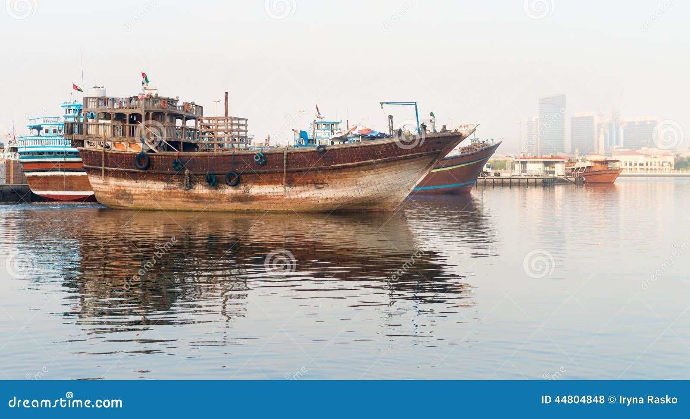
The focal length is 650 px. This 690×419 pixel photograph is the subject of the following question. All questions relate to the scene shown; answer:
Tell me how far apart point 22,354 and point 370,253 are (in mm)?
14417

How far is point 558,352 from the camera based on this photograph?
37.6 feet

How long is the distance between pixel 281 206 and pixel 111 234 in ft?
45.4

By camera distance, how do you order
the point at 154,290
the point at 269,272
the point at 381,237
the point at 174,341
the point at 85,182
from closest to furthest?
the point at 174,341 → the point at 154,290 → the point at 269,272 → the point at 381,237 → the point at 85,182

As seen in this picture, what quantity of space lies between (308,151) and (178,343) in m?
29.0

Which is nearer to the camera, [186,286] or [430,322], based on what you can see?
[430,322]

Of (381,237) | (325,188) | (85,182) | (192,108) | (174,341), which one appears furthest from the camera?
(85,182)

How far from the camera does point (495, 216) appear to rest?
4456 cm

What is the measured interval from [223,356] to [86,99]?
42.2m

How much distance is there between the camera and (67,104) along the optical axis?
64875 mm

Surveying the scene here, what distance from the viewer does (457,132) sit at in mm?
41031

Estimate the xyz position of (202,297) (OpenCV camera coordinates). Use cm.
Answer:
(-351, 216, 1584)

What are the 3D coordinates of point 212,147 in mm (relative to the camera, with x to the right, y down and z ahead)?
(-10510, -4938, 51375)

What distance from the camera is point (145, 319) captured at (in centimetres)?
1347

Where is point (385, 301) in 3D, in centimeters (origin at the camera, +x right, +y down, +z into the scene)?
(97, 222, 1560)

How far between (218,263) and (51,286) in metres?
5.51

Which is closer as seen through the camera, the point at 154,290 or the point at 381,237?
the point at 154,290

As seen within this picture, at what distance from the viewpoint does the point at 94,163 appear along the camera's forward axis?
47.8m

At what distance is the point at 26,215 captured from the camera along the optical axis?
42.3m

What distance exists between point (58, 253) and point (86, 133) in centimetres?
2654

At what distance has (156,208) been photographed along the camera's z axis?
1812 inches

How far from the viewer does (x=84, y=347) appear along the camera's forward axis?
11.5m

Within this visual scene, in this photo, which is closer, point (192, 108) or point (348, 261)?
point (348, 261)
